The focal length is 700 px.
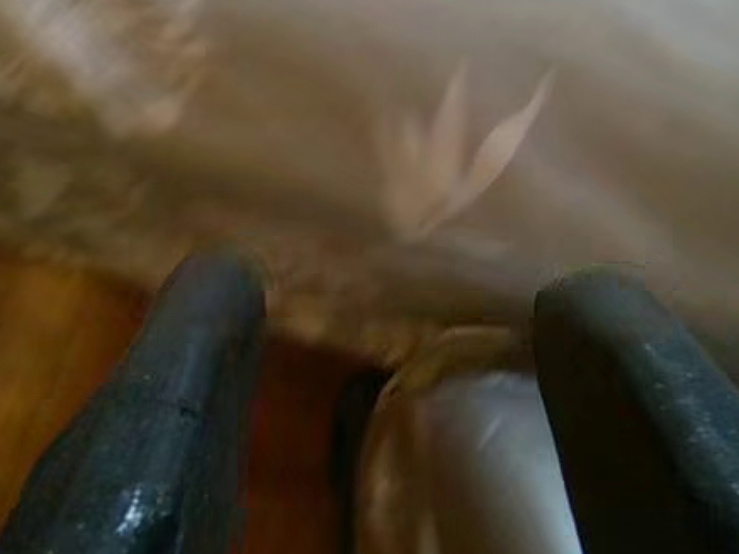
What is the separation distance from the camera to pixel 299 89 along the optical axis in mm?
189

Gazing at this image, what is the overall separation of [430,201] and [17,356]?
19.33 inches

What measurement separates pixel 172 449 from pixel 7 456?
1.924 ft

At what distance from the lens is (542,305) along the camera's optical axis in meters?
0.100

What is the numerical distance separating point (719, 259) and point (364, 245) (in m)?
0.109

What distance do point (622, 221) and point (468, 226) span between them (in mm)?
44

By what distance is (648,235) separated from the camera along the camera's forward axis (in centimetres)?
19.7

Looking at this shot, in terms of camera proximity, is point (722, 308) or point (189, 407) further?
point (722, 308)

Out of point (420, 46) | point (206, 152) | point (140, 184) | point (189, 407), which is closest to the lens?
point (189, 407)

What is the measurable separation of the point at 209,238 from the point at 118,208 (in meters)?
0.040

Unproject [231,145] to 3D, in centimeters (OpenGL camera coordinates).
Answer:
(-4.2, 3.9, -20.1)

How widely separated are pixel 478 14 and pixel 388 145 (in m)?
0.042

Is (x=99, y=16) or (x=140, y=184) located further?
(x=140, y=184)

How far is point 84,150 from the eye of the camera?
22.5 centimetres

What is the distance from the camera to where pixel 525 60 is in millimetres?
182

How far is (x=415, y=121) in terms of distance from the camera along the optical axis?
0.620 ft

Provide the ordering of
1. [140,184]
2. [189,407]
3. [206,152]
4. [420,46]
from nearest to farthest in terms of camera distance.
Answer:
[189,407]
[420,46]
[206,152]
[140,184]

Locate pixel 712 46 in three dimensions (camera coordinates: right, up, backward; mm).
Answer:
(91, 62, -182)

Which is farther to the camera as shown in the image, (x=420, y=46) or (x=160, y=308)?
(x=420, y=46)

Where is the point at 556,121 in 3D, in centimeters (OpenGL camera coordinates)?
(5.1, 4.3, -18.6)

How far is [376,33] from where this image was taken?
182mm

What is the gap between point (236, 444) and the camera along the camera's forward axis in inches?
3.05

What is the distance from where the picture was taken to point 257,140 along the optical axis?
0.198 meters
